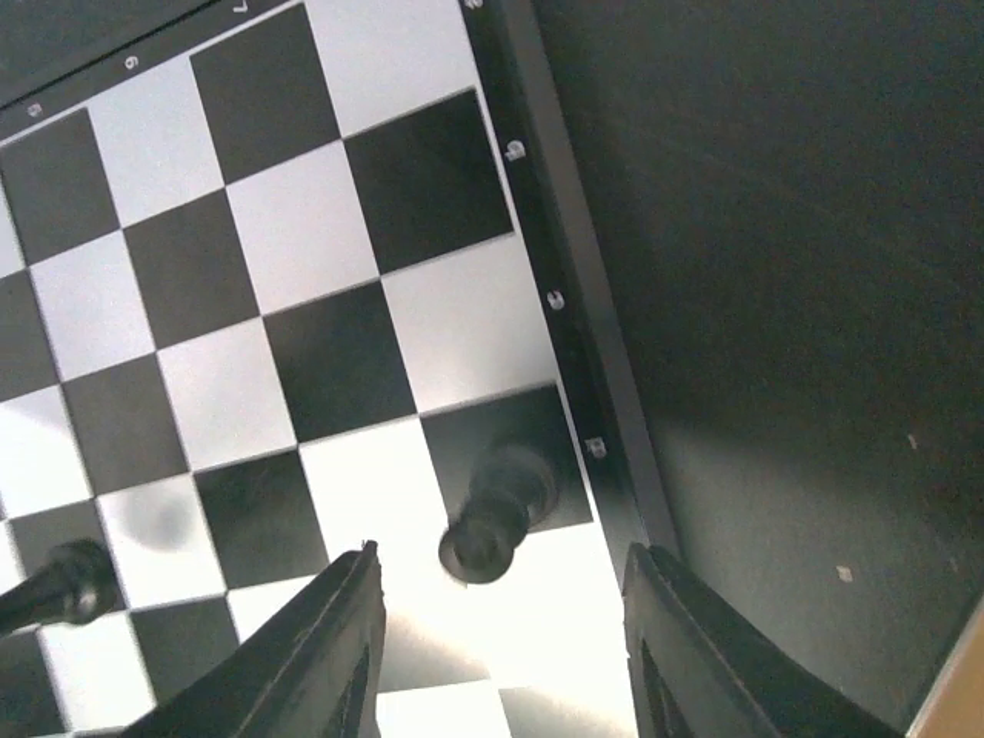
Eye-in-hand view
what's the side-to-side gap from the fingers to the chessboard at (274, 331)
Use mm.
Left by 53 mm.
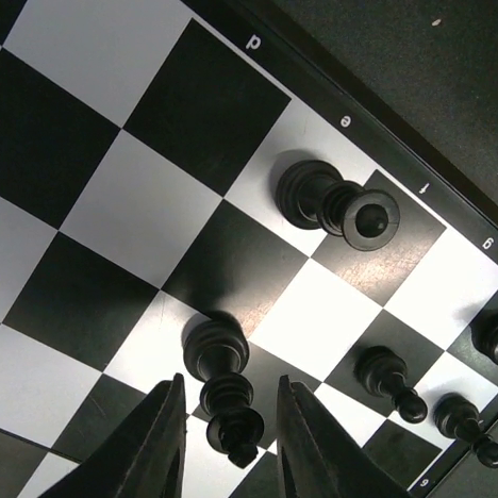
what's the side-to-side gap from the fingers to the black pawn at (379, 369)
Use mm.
Right by 47 mm.
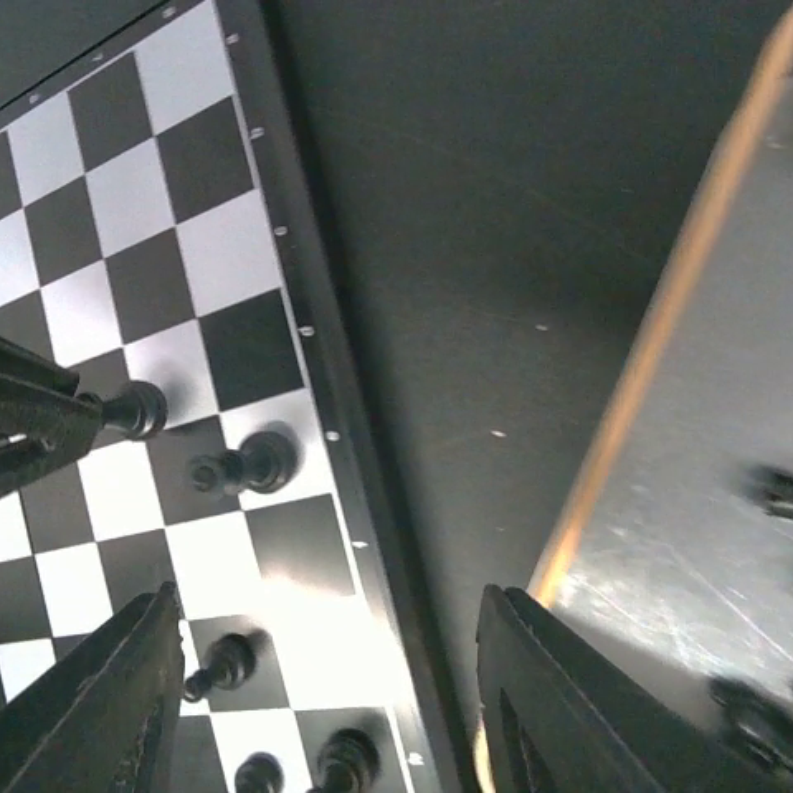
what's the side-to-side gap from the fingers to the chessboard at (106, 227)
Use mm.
Left by 76 mm.
